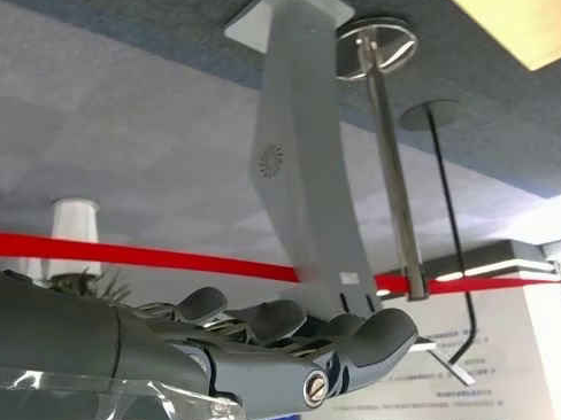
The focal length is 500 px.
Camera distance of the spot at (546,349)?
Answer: 5.03 m
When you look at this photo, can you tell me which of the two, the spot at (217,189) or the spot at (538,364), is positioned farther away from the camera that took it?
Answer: the spot at (538,364)
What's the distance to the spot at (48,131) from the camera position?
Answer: 2.30 m
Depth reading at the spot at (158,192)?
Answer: 3.14 m
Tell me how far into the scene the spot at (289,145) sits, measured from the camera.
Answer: 1.37 m
